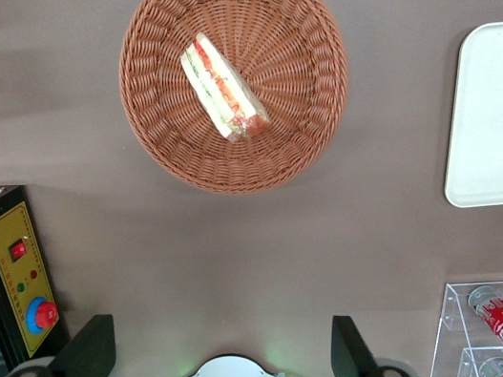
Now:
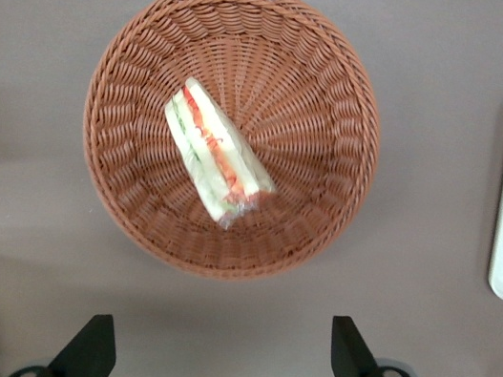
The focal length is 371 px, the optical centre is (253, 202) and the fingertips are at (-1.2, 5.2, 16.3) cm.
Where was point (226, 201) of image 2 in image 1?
[232, 123]
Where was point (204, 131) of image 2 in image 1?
[213, 73]
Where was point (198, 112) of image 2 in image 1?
[207, 59]
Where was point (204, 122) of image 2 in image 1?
[212, 66]
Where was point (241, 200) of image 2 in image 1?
[244, 121]
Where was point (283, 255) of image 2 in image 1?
[278, 172]
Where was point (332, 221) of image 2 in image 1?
[314, 144]
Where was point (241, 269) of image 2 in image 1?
[245, 185]
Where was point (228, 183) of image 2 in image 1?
[233, 110]
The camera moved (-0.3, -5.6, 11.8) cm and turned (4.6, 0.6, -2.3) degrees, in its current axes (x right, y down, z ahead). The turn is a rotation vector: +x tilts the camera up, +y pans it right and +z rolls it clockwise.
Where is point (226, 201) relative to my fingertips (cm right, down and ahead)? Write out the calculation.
In image 1: (232, 123)
Lens distortion: small
Corrected for the turn = (232, 123) rotated by (-4.6, -0.6, 2.3) degrees = (231, 153)
Shift in y = 153 - 201 = -48 px
Pixels from centre = 153 - 202 = -49 px
Depth = (focal length * move down - pixels from centre * move ahead) / shift = (371 * (-5.6) - (-49) * 11.8) / (-48) = (-2077.6 - (-578.2)) / (-48) = -1499.4 / (-48) = 31.2 cm
Right of the camera = (x - centre x) * depth / focal length = (226 - 253) * 31.2 / 371 = -2.3 cm
Down from the camera = (y - centre y) * depth / focal length = (201 - 202) * 31.2 / 371 = -0.1 cm
Offset = (right, down, depth) - fingertips = (-2.3, -0.1, 31.2) - (-1.2, 5.2, 16.3) = (-1.1, -5.3, 14.9) cm
Between the fingers? no
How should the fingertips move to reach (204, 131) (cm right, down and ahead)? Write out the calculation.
In image 1: (213, 73)
Lens distortion: small
Corrected for the turn = (213, 73) rotated by (-4.6, -0.6, 2.3) degrees = (215, 104)
Shift in y = 104 - 131 = -27 px
Pixels from centre = 104 - 202 = -98 px
Depth = (focal length * move down - pixels from centre * move ahead) / shift = (371 * (-5.6) - (-98) * 11.8) / (-27) = (-2077.6 - (-1156.4)) / (-27) = -921.2 / (-27) = 34.1 cm
Right of the camera = (x - centre x) * depth / focal length = (204 - 253) * 34.1 / 371 = -4.5 cm
Down from the camera = (y - centre y) * depth / focal length = (131 - 202) * 34.1 / 371 = -6.5 cm
Offset = (right, down, depth) - fingertips = (-4.5, -6.5, 34.1) - (-1.2, 5.2, 16.3) = (-3.3, -11.7, 17.8) cm
Between the fingers? no
